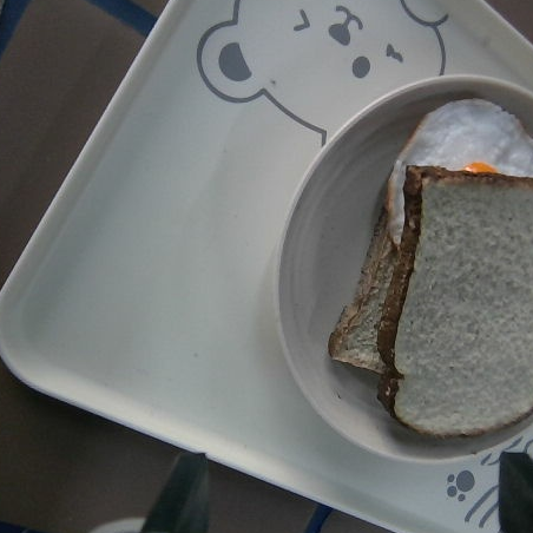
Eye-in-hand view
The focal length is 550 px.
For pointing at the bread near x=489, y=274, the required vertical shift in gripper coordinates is up.
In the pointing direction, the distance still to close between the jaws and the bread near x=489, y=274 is 0.098m.
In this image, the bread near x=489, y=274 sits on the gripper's right.
